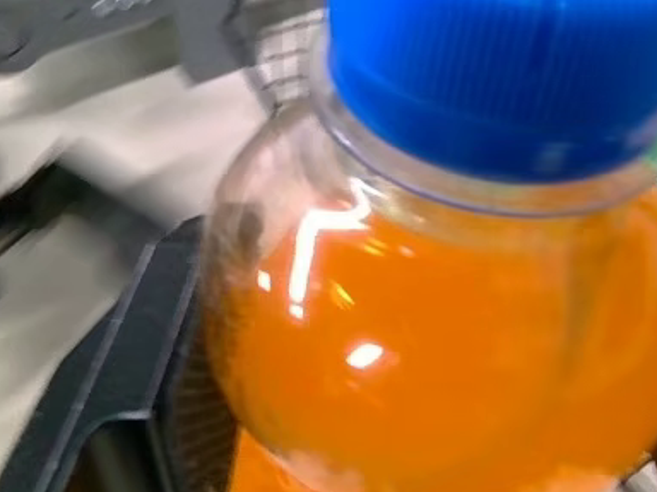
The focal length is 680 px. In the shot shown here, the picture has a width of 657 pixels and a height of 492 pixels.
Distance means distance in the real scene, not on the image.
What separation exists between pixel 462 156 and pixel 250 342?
28 mm

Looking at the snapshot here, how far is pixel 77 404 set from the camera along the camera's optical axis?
0.207ft

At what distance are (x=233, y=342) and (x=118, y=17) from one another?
0.28 meters

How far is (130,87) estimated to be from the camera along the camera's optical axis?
35.7cm

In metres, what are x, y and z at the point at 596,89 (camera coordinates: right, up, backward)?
(0.020, 0.012, -0.049)

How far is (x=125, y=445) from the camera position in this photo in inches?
2.46

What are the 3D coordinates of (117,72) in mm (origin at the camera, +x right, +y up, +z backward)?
(-100, 83, -320)

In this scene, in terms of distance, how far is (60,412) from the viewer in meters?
0.06

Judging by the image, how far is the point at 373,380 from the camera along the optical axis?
0.06 metres

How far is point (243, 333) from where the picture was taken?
68 mm

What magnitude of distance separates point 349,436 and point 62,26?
0.921 ft

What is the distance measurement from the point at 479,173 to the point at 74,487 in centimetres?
4.3

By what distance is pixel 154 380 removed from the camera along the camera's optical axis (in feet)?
0.21

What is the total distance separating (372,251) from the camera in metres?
0.06

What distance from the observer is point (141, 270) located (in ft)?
0.24

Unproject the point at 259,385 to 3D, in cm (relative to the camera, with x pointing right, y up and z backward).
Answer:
(-0.7, -1.4, -6.8)
